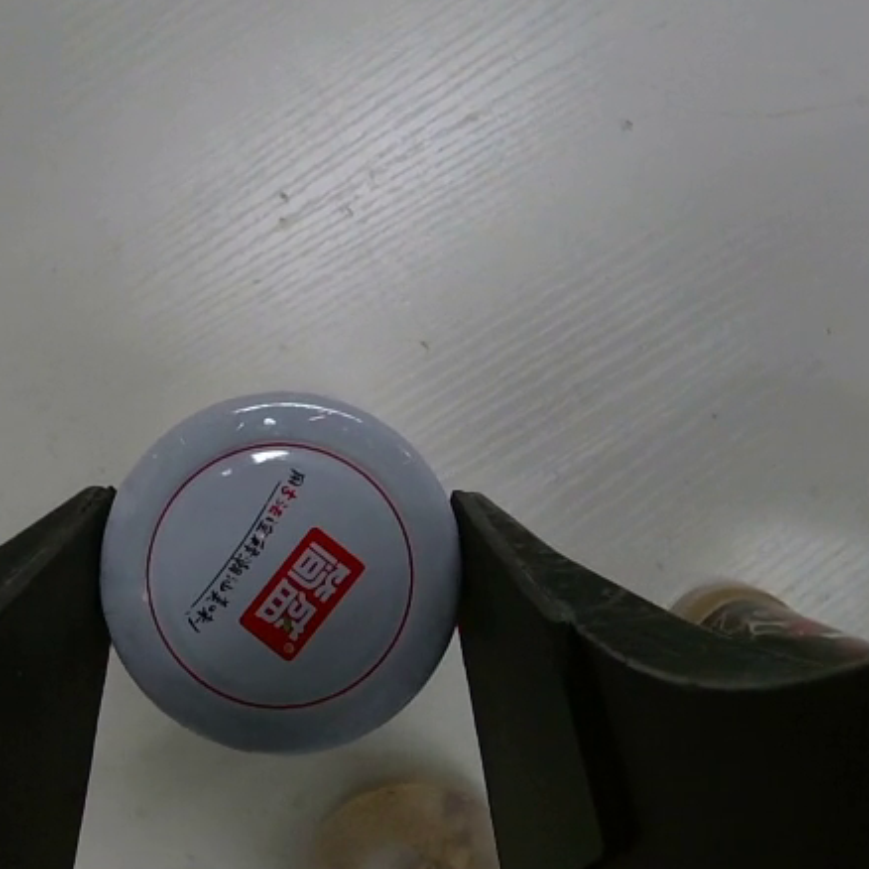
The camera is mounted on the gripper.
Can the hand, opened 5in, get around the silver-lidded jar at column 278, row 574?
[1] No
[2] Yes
[2] Yes
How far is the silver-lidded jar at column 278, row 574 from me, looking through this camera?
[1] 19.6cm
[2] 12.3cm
[2] 12.3cm
